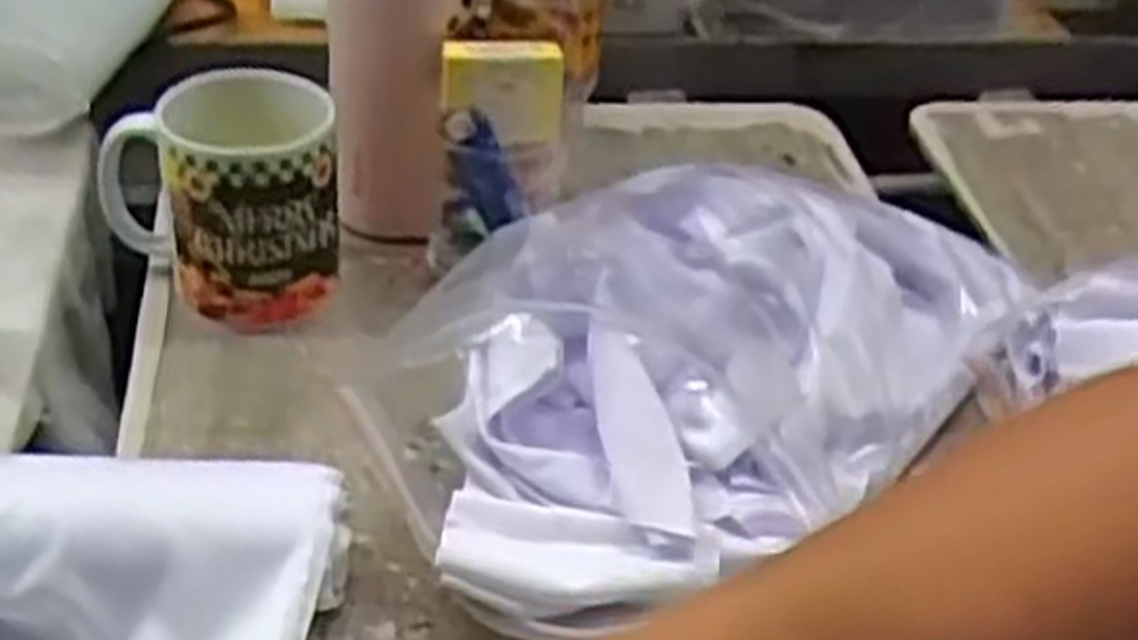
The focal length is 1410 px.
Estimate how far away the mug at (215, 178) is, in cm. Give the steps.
Edge pixels: (238, 67), (238, 328)
Real size ≈ 12.7 cm
Apparent size = 328 - 67 = 261 px
Depth = focal length × real size / apparent size = 1410 × 12.7 / 261 = 68.6 cm
